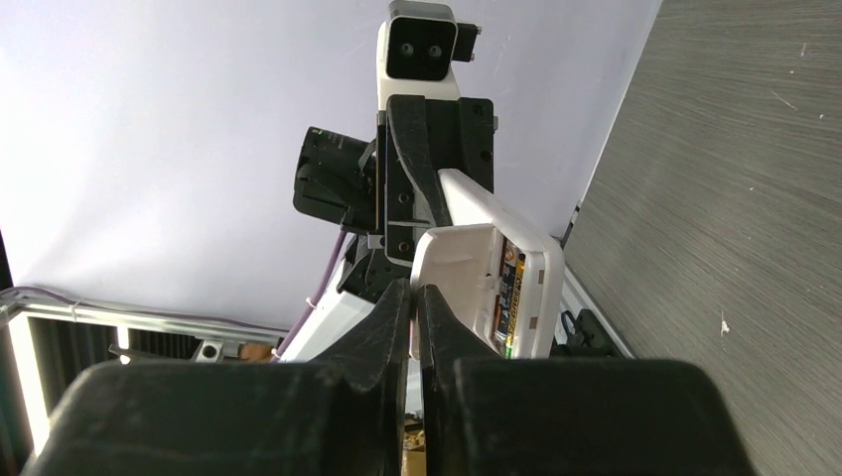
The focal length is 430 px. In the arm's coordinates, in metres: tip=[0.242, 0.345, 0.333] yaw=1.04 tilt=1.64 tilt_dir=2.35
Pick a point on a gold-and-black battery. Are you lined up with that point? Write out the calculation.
Gold-and-black battery: at (512, 293)
Where the gripper would land if lowered straight down: (478, 300)
Gap right in the picture ≈ 0.010 m
Gap up in the picture ≈ -0.006 m
Picture right, in the arm's axes = (cos(yaw), sin(yaw)) = (cos(1.04), sin(1.04)) = (0.506, 0.862)
Picture up, in the arm's axes = (-sin(yaw), cos(yaw)) = (-0.862, 0.506)
Move = gap right · picture right + gap up · picture up = 0.010 · (0.506, 0.862) + (-0.006) · (-0.862, 0.506) = (0.010, 0.006) m
Goal = tip + move = (0.242, 0.345) + (0.010, 0.006) = (0.252, 0.351) m
Length of the move = √(0.010² + 0.006²) = 0.012 m
Lined up (within 0.02 m)? 0.012 < 0.02, so yes
